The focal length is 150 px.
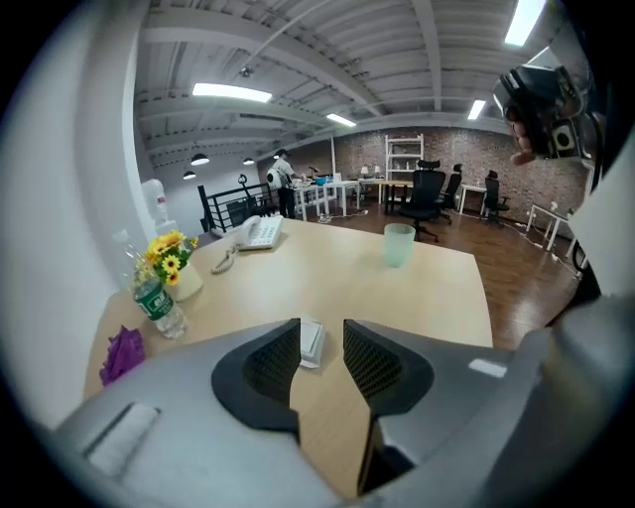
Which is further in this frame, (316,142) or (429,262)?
(316,142)

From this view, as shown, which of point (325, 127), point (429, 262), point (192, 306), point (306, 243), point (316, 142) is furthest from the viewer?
point (316, 142)

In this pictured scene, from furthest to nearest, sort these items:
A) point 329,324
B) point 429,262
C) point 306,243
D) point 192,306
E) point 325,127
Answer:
point 325,127
point 306,243
point 429,262
point 192,306
point 329,324

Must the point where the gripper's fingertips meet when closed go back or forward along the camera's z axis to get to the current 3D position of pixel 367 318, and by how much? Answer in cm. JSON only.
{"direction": "forward", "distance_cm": 13.4}

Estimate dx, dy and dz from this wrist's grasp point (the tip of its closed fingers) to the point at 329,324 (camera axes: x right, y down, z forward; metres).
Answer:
(0.011, 0.077, 0.131)

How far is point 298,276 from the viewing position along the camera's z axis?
0.374 meters

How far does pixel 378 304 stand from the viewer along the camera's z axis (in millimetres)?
270

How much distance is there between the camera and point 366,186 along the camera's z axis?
15.153 ft

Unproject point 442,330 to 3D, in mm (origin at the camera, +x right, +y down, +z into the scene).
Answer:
(208, 138, 193)

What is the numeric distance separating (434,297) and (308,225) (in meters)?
0.594

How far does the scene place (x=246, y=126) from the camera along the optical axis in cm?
314.5

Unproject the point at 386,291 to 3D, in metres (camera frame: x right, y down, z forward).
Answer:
(0.144, 0.090, 0.298)

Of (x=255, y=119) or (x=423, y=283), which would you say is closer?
(x=423, y=283)

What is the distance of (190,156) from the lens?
3.629 metres

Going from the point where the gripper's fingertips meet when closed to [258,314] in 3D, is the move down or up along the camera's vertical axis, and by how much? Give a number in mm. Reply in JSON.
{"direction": "down", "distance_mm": 75}

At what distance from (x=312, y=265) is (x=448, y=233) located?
9.405ft

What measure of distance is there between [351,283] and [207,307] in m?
0.343

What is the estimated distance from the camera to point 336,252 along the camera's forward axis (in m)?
0.469

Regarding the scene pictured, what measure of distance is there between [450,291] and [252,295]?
0.451 metres

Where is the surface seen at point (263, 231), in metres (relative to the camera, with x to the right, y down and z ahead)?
(-0.224, -0.072, 0.581)

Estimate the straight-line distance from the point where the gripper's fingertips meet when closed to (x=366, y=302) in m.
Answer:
0.197

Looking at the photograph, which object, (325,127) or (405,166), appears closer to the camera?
(405,166)

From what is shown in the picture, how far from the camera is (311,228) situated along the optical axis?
69.2 centimetres

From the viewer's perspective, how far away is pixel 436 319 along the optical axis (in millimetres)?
214

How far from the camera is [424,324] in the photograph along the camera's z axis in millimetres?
211

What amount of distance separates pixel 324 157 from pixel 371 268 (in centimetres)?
593.9

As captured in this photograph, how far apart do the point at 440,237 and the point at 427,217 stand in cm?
64.4
